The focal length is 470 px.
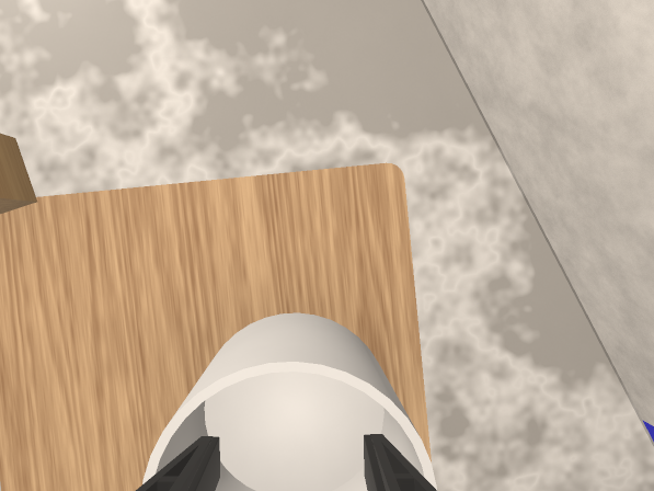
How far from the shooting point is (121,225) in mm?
215

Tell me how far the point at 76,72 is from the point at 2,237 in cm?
8.3

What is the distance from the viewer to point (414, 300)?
22.3 cm

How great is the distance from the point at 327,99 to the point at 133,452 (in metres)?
0.189

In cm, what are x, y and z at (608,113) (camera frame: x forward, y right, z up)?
(53.2, 31.3, 14.7)

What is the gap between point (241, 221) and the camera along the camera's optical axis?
0.715 ft

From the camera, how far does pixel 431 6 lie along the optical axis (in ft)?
2.550

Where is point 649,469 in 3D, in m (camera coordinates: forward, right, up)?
(0.233, 0.155, -0.108)

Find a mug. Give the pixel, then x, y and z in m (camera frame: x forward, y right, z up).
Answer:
[291,414], at (0.218, -0.016, -0.078)

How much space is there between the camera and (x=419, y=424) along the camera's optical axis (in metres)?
0.225

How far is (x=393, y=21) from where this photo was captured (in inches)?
8.63

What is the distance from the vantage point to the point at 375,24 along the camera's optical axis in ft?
0.718

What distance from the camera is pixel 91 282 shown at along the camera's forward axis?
215 millimetres

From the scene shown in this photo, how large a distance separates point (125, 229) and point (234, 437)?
109 millimetres
